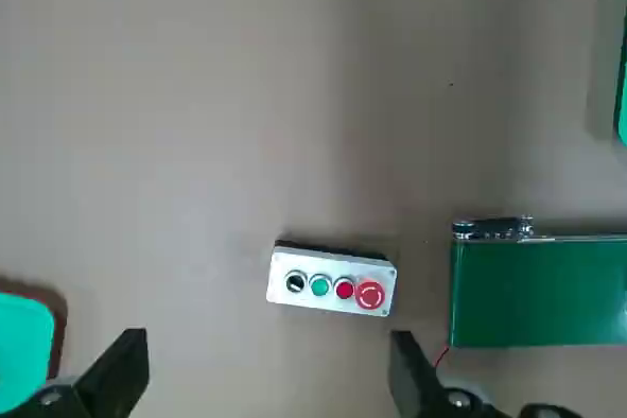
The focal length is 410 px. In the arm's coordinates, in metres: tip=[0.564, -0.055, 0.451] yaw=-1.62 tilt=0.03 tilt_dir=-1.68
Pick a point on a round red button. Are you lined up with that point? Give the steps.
Round red button: pixel (370, 295)
Spot straight below the gripper: (284, 198)
Error right in the image ≈ 0.113 m
Error up in the image ≈ -0.119 m
Image right, in the arm's axes = (cos(yaw), sin(yaw)) = (cos(-1.62), sin(-1.62)) = (-0.049, -0.999)
Image up, in the arm's axes = (-sin(yaw), cos(yaw)) = (0.999, -0.049)
Move = error right × image right + error up × image up = 0.113 × (-0.049, -0.999) + (-0.119) × (0.999, -0.049) = (-0.124, -0.107) m
New position = tip + move = (0.564, -0.055) + (-0.124, -0.107) = (0.440, -0.162) m
Distance to move = √((-0.124)² + (-0.107)²) = 0.164 m
Lined up (within 0.02 m)? 0.164 ≥ 0.02, so no
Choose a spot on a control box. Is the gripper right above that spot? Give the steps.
Control box: pixel (342, 281)
Spot straight below the gripper: (284, 198)
Error right in the image ≈ 0.077 m
Error up in the image ≈ -0.103 m
Image right, in the arm's axes = (cos(yaw), sin(yaw)) = (cos(-1.62), sin(-1.62)) = (-0.049, -0.999)
Image up, in the arm's axes = (-sin(yaw), cos(yaw)) = (0.999, -0.049)
Move = error right × image right + error up × image up = 0.077 × (-0.049, -0.999) + (-0.103) × (0.999, -0.049) = (-0.107, -0.072) m
New position = tip + move = (0.564, -0.055) + (-0.107, -0.072) = (0.457, -0.127) m
Distance to move = √((-0.107)² + (-0.072)²) = 0.129 m
Lined up (within 0.02 m)? 0.129 ≥ 0.02, so no
